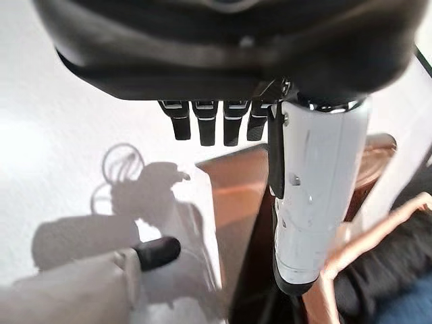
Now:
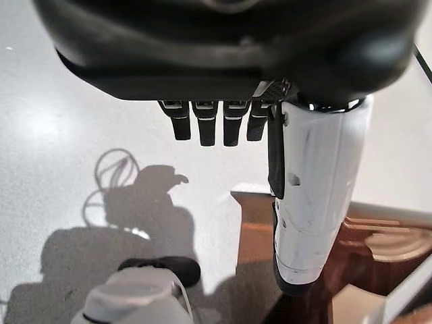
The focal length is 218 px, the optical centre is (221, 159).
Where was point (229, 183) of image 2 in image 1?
[192, 156]
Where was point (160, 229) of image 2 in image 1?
[130, 217]
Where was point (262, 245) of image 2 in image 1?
[238, 205]
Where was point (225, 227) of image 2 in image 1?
[196, 198]
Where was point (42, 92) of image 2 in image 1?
out of view
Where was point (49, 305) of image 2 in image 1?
out of view
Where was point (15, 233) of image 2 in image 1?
out of view
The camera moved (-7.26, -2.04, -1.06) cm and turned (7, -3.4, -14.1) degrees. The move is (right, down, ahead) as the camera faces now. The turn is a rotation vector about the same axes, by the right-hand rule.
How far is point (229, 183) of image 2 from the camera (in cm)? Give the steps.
Same point in image 1: (192, 156)
Lens distortion: small
Corrected for the turn = (192, 156) rotated by (-7, 3.4, 14.1) degrees = (203, 177)
Parallax in x = 203 - 229 = -26 px
Pixels from centre = 203 - 221 = -18 px
Depth = (focal length · move right - pixels from centre · move ahead) / parallax = (218 · (-7.26) - (-18) · (-1.06)) / (-26) = (-1582.68 - 19.08) / (-26) = -1601.76 / (-26) = 61.6 cm
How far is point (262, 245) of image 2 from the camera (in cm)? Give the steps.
Same point in image 1: (238, 205)
Lens distortion: small
Corrected for the turn = (238, 205) rotated by (-7, 3.4, 14.1) degrees = (236, 238)
Parallax in x = 236 - 262 = -26 px
Pixels from centre = 236 - 221 = 15 px
Depth = (focal length · move right - pixels from centre · move ahead) / parallax = (218 · (-7.26) - 15 · (-1.06)) / (-26) = (-1582.68 - (-15.9)) / (-26) = -1566.78 / (-26) = 60.3 cm
